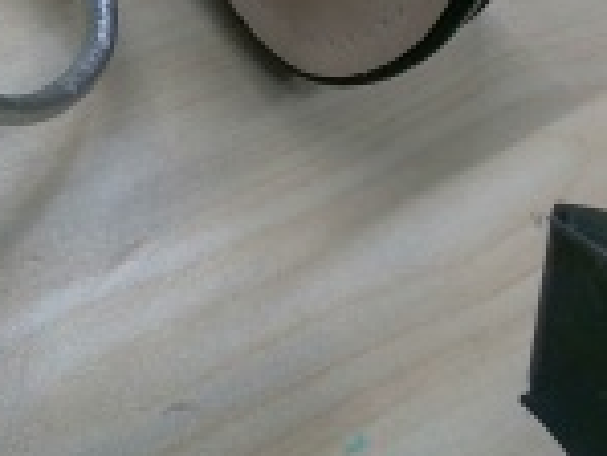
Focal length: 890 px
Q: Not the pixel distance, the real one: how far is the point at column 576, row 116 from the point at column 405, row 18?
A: Around 5.8cm
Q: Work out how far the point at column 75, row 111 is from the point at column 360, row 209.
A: Around 4.8cm
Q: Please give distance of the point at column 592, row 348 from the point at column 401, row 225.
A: Around 5.8cm
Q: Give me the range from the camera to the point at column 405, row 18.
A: Around 12.4cm
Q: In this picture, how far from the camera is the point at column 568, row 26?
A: Around 17.9cm
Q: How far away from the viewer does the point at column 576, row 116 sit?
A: Around 17.0cm
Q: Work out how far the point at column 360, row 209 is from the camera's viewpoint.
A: Around 14.6cm
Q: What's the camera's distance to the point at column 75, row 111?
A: Around 13.4cm
